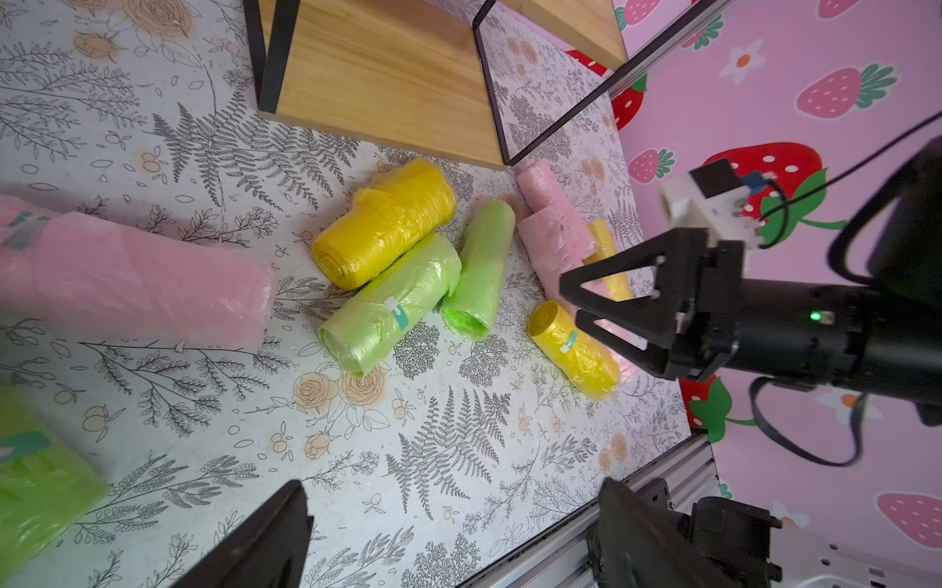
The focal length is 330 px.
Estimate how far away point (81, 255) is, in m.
0.163
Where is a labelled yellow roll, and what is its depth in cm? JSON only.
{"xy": [573, 348], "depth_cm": 39.1}
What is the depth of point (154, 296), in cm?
18.0
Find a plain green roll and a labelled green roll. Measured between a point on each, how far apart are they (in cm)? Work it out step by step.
Plain green roll: pixel (479, 269), depth: about 33.7 cm
Labelled green roll: pixel (393, 303), depth: about 26.9 cm
Offset in the image plane: about 8.1 cm
Depth offset = 33.7 - 26.9 = 6.8 cm
Distance = sqrt(offset in the image plane^2 + depth offset^2) = sqrt(8.1^2 + 6.8^2) = 10.6 cm
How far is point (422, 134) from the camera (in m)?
0.369
